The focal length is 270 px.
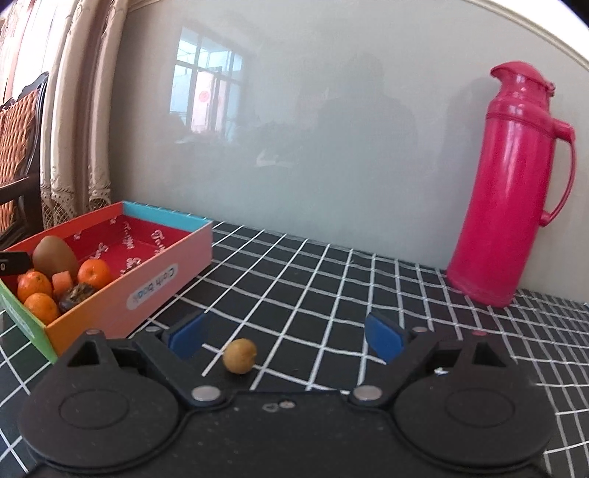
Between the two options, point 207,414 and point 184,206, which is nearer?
point 207,414

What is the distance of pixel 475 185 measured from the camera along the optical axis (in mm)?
340

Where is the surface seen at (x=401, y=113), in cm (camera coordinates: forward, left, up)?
(38.3, -18.7, 22.7)

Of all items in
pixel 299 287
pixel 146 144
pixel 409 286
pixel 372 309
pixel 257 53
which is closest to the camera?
pixel 372 309

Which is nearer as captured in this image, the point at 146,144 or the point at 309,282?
the point at 309,282

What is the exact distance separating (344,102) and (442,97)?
0.560 ft

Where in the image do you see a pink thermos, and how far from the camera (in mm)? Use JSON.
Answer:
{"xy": [510, 191], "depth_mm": 281}

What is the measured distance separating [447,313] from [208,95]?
0.552 metres

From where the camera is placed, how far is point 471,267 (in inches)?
13.52

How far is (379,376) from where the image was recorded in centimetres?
6.3

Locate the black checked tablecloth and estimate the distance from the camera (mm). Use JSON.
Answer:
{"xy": [331, 279], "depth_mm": 350}

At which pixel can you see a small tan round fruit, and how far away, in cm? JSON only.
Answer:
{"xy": [240, 356], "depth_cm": 18.7}

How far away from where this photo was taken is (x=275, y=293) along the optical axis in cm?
30.6

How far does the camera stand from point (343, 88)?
1.299 ft

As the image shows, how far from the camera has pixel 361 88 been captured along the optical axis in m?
0.388

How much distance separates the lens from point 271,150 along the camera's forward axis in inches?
18.41

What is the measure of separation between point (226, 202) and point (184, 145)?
0.512 feet

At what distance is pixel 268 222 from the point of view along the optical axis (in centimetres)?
51.3

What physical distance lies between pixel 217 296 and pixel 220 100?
0.385 m

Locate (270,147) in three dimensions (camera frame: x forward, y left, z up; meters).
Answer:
(0.466, 0.032, 0.186)
